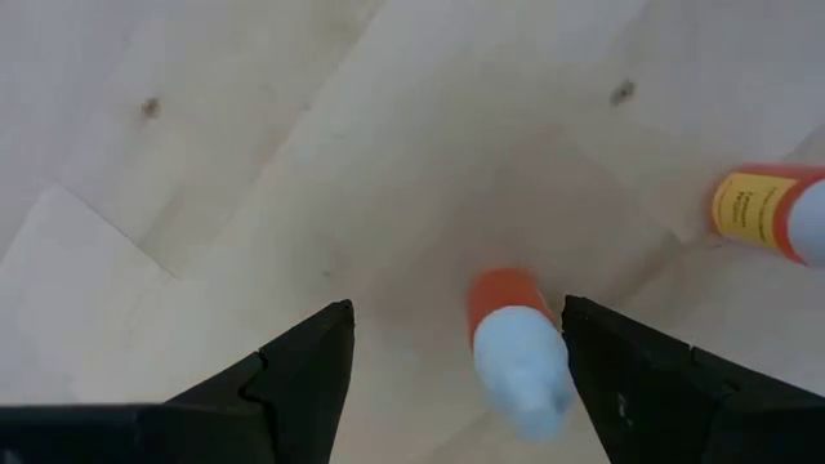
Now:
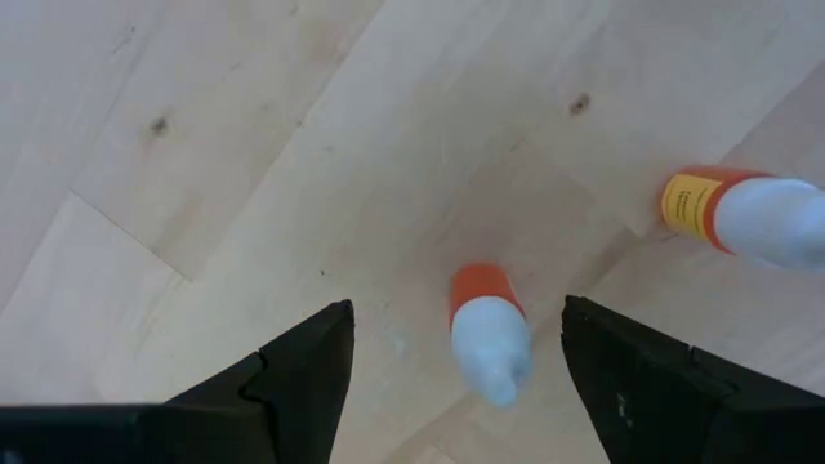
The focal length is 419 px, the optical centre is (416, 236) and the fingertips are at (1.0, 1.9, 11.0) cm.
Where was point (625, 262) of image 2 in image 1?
[668, 272]
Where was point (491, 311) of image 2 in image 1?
[523, 323]
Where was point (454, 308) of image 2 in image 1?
[476, 318]
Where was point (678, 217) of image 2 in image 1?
[735, 222]
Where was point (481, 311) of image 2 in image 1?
[510, 323]
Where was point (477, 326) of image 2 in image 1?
[507, 341]
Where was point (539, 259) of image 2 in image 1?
[570, 265]
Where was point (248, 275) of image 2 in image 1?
[241, 275]
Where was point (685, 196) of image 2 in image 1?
[745, 198]
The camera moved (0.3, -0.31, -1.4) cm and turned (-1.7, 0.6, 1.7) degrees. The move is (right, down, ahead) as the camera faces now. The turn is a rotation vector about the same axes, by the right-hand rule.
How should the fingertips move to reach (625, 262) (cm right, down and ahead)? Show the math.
Same point in image 1: (668, 272)
Lens distortion: small
Corrected for the turn = (668, 272) rotated by (1.7, -0.6, -1.7) degrees = (662, 252)
Disparity in x = 662 − 625 = 37 px
Pixels from centre = 662 − 416 = 246 px
Depth = (focal length × move right − pixels from centre × move ahead) ÷ disparity = (419 × 0.3 − 246 × (-1.4)) ÷ 37 = (125.7 − (-344.4)) ÷ 37 = 470.1 ÷ 37 = 12.7 cm
Right of the camera = (x − centre x) × depth ÷ focal length = (625 − 416) × 12.7 ÷ 419 = 6.3 cm
Down from the camera = (y − centre y) × depth ÷ focal length = (262 − 236) × 12.7 ÷ 419 = 0.8 cm
From the fingertips = (right, down, depth) − fingertips = (6.3, 0.8, 12.7) − (1.0, 1.9, 11.0) = (5.3, -1.1, 1.7) cm
Between the fingers? no
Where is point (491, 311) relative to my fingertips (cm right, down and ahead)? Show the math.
Same point in image 1: (523, 323)
Lens distortion: small
Corrected for the turn = (523, 323) rotated by (1.7, -0.6, -1.7) degrees = (520, 307)
Disparity in x = 520 − 491 = 29 px
Pixels from centre = 520 − 416 = 104 px
Depth = (focal length × move right − pixels from centre × move ahead) ÷ disparity = (419 × 0.3 − 104 × (-1.4)) ÷ 29 = (125.7 − (-145.6)) ÷ 29 = 271.3 ÷ 29 = 9.4 cm
Right of the camera = (x − centre x) × depth ÷ focal length = (491 − 416) × 9.4 ÷ 419 = 1.7 cm
Down from the camera = (y − centre y) × depth ÷ focal length = (311 − 236) × 9.4 ÷ 419 = 1.7 cm
From the fingertips = (right, down, depth) − fingertips = (1.7, 1.7, 9.4) − (1.0, 1.9, 11.0) = (0.7, -0.2, -1.6) cm
Between the fingers? yes
